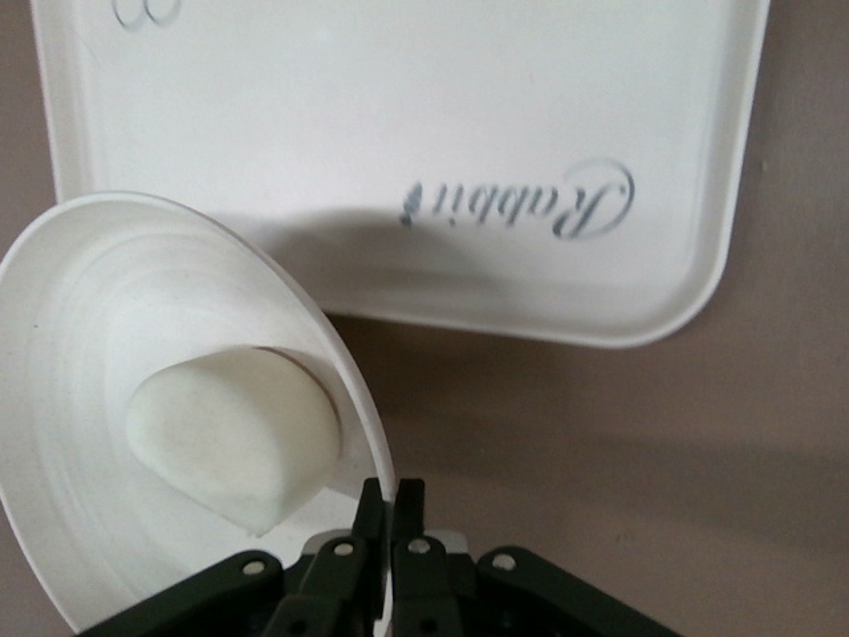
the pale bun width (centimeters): 6.5
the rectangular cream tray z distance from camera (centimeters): 19.8
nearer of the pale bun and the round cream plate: pale bun
